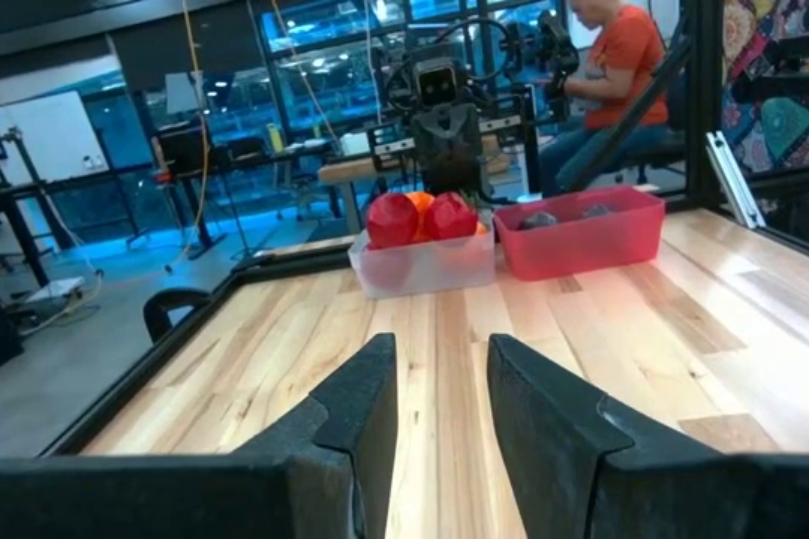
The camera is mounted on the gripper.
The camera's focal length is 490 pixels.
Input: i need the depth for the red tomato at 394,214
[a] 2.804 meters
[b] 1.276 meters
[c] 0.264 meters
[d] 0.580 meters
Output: d
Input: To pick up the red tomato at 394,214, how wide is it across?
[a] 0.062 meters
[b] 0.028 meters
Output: a
